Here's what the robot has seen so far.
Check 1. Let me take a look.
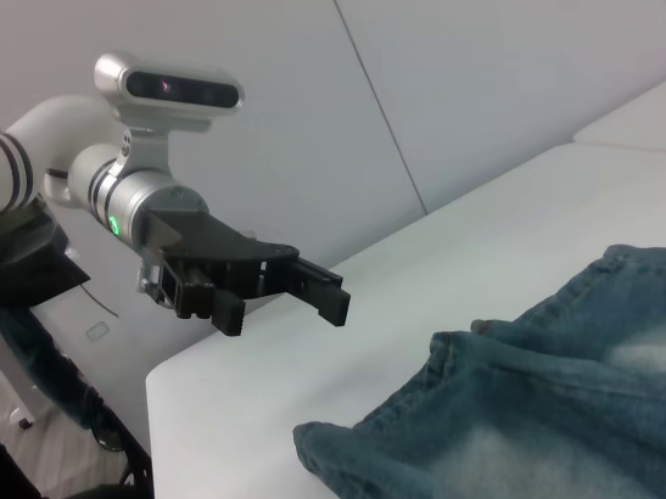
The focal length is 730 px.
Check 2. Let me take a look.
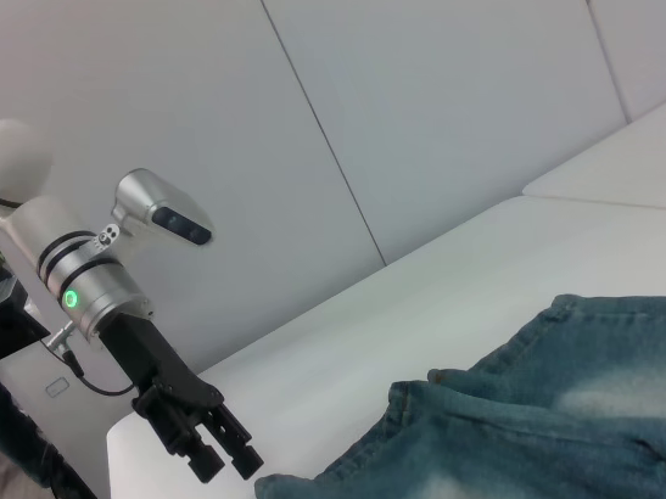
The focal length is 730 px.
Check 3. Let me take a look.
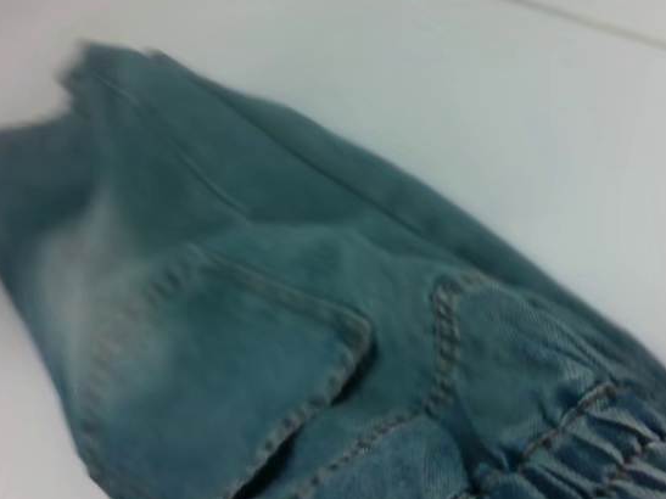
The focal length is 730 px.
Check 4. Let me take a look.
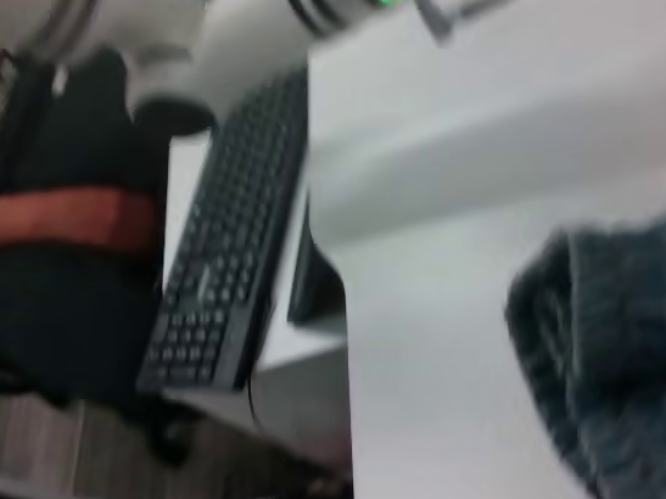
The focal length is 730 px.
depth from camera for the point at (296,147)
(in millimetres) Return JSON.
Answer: {"value_mm": 800}
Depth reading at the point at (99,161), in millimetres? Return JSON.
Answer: {"value_mm": 1020}
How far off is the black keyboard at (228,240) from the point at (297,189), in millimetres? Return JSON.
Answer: {"value_mm": 93}
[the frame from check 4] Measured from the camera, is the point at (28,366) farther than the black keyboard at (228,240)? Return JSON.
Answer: {"value": true}
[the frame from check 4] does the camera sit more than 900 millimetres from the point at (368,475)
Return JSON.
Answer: {"value": false}
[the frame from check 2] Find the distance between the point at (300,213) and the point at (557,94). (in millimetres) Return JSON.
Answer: {"value_mm": 378}
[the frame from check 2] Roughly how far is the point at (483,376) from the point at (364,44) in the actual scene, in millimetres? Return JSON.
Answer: {"value_mm": 472}
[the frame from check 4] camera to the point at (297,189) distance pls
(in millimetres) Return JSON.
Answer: {"value_mm": 797}
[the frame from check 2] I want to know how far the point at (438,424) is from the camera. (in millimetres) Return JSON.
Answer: {"value_mm": 538}
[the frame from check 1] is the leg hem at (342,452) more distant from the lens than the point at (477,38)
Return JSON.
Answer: {"value": false}
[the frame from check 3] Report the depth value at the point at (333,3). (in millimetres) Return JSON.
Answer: {"value_mm": 522}
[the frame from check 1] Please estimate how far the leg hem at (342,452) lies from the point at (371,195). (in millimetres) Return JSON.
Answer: {"value_mm": 476}
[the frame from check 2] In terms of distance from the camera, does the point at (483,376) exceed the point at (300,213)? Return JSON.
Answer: {"value": false}
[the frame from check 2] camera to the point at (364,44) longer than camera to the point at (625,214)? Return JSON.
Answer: {"value": true}
